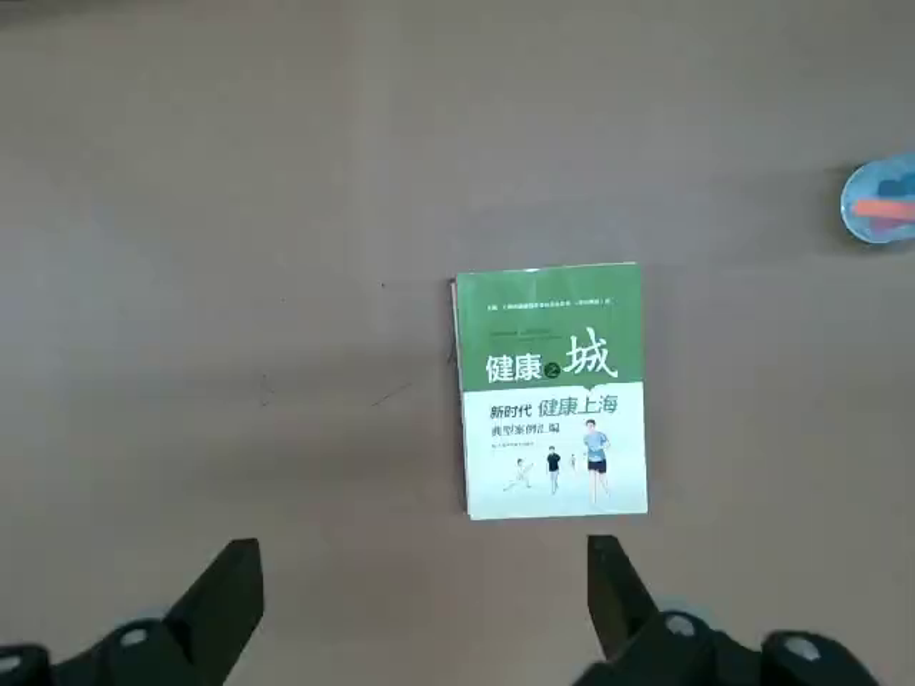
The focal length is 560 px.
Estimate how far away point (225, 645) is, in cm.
12.1
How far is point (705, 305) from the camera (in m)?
0.56
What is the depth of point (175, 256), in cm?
56.1
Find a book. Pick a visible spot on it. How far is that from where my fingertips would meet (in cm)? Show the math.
Where the fingertips would meet: at (429, 539), depth ≈ 15.6 cm
Book: at (551, 360), depth ≈ 52.7 cm
Forward = object depth - fingertip depth = 52.7 - 15.6 = 37.1 cm
Right of the fingertips ≈ 9.6 cm
Down from the fingertips ≈ -4.0 cm
Straight-line distance = sqrt(forward^2 + right^2 + down^2) = sqrt(37.1^2 + 9.6^2 + (-4.0)^2) = 38.5 cm
